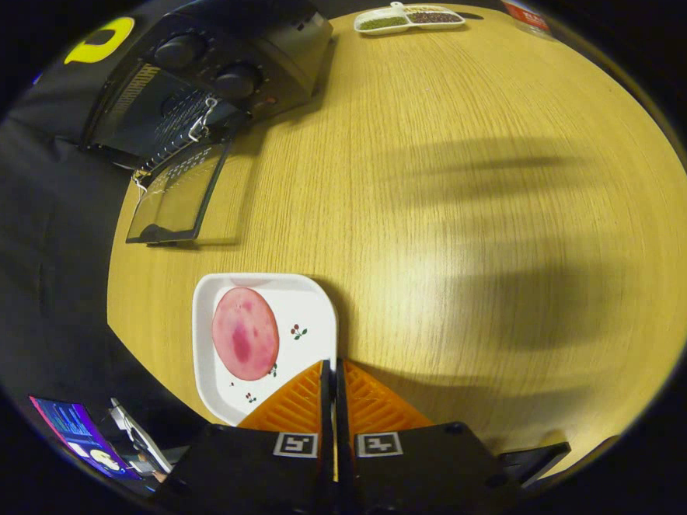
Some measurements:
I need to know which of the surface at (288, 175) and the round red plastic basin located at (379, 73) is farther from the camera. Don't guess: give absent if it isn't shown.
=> absent
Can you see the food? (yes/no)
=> Yes.
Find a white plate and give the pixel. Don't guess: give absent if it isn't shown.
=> (313, 302)
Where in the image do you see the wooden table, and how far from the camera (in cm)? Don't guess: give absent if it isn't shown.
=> (492, 210), 12.2 centimeters
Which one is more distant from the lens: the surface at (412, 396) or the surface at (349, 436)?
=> The surface at (412, 396).
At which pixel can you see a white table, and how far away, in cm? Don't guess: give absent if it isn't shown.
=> absent
